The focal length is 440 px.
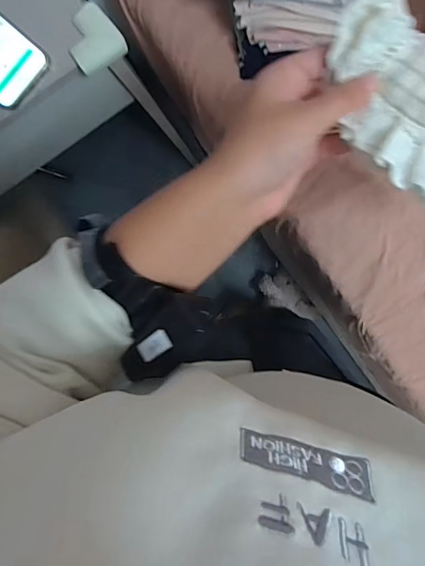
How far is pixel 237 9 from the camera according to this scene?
67.8 centimetres

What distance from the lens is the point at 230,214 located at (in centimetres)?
27.1

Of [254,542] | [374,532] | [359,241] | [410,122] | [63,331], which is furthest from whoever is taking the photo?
[359,241]

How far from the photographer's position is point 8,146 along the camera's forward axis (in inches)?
22.93

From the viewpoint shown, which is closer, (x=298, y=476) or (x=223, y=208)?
(x=298, y=476)

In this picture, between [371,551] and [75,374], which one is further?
[75,374]

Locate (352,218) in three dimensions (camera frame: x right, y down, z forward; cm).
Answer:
(25.8, -11.8, 77.7)

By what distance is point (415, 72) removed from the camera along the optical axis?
250 millimetres

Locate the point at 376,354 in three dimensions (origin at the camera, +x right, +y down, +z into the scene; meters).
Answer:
(0.323, 0.138, 0.831)

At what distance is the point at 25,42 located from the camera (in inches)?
19.33

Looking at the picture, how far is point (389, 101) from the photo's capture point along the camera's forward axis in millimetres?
255

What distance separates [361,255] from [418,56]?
0.563 meters

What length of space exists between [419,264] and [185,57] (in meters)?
0.573

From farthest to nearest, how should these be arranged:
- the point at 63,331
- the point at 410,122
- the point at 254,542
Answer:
the point at 63,331 → the point at 410,122 → the point at 254,542

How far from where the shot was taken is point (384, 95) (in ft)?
0.838

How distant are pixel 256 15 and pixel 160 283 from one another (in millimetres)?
584

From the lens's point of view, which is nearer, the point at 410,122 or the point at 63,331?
the point at 410,122

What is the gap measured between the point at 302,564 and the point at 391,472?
0.071 m

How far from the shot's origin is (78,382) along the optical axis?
0.295m

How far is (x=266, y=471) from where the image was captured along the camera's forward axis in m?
0.180

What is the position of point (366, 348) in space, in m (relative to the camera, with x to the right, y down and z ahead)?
(0.308, 0.128, 0.844)

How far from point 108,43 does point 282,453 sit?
47.6cm

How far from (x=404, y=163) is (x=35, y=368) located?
0.832ft
